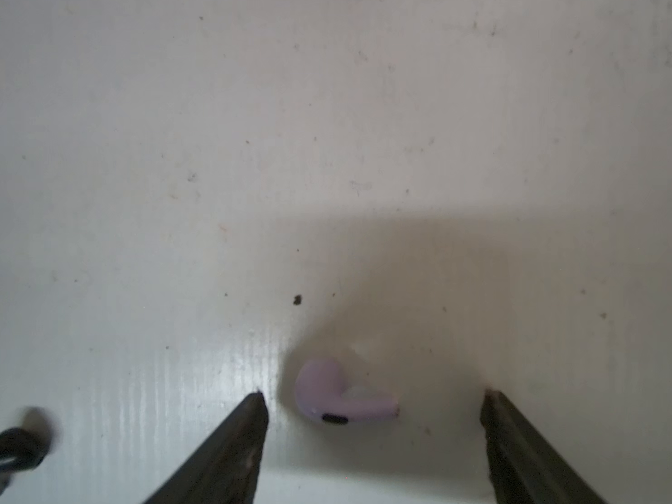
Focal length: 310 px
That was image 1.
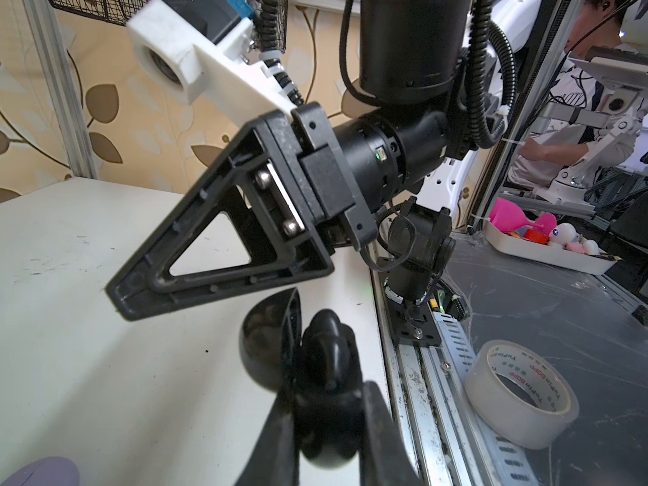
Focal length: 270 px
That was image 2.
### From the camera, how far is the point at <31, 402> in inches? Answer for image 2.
The distance from the camera to the point at <31, 402> is 10.1 inches.

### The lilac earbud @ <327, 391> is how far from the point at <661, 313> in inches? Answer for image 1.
As the crow flies, the point at <661, 313> to the lilac earbud @ <327, 391> is 4.1 inches.

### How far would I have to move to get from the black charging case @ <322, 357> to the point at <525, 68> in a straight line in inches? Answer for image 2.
In the real scene, the black charging case @ <322, 357> and the point at <525, 68> are separated by 28.2 inches, point to point.

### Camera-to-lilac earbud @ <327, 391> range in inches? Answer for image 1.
The lilac earbud @ <327, 391> is at a depth of 4.1 inches.

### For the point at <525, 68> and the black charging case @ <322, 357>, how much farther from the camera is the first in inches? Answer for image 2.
Along the optical axis, the point at <525, 68> is offset behind the black charging case @ <322, 357> by 18.1 inches.

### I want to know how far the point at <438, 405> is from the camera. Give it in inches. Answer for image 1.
In camera coordinates, the point at <438, 405> has a depth of 3.9 inches.

